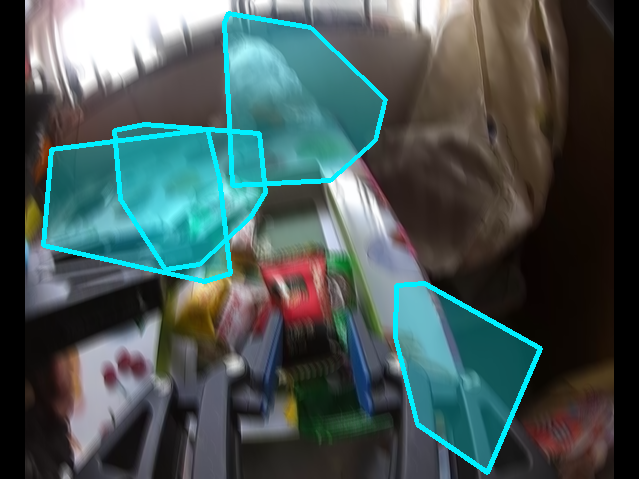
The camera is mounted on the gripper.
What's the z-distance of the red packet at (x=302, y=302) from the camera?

That's 119 millimeters.

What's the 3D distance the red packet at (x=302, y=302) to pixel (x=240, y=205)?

Approximately 85 millimeters.

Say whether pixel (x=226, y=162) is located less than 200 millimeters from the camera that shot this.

no

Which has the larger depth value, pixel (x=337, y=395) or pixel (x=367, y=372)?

That would be pixel (x=337, y=395).

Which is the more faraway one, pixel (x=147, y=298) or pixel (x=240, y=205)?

That would be pixel (x=240, y=205).

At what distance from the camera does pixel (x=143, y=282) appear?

Looks like 78 millimeters.

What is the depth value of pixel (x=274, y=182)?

Somewhere near 270 millimeters.

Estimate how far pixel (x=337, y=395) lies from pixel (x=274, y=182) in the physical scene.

My estimate is 226 millimeters.

